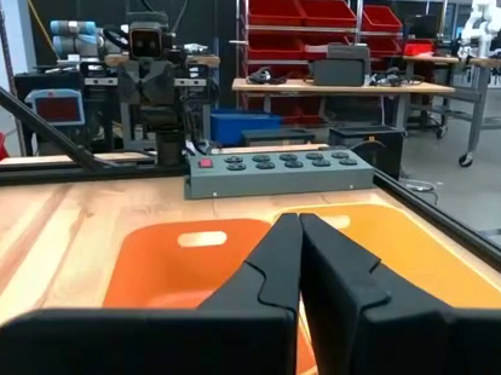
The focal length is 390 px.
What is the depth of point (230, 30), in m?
3.696
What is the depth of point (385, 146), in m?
2.558
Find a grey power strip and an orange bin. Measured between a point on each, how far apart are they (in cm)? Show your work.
Grey power strip: at (301, 171), depth ≈ 65.6 cm
Orange bin: at (180, 258), depth ≈ 37.8 cm
Offset across the image ≈ 16.3 cm
Depth offset = 65.6 - 37.8 = 27.8 cm
Distance = sqrt(offset across the image^2 + depth offset^2) = sqrt(16.3^2 + 27.8^2) = 32.2 cm
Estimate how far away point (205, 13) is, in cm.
367.5
